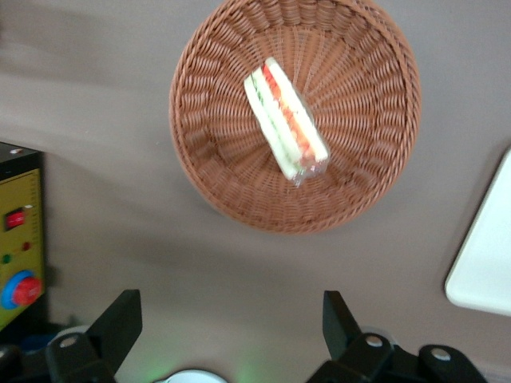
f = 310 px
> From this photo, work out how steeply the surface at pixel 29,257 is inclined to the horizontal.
88 deg
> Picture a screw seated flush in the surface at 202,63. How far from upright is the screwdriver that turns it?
61 deg
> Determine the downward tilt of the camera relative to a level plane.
71 deg
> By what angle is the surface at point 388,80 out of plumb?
28 deg
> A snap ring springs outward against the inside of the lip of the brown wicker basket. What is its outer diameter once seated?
0.274 m
